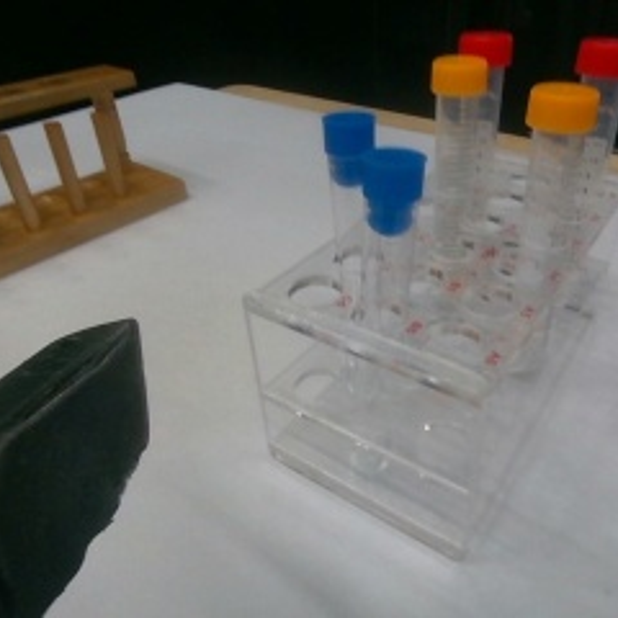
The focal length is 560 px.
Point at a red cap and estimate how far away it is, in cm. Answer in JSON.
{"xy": [608, 57], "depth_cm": 19.8}
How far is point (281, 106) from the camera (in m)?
0.59
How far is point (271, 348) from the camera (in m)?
0.26
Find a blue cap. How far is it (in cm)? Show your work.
Location: (392, 163)
Edges: (393, 148), (393, 235)
Size in the image = 235 − 148 = 87 px
Physical size ≈ 2.2 cm
Depth = focal length × physical size / size in the image = 560 × 2.2 / 87 = 14.2 cm
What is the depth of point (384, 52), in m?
1.66
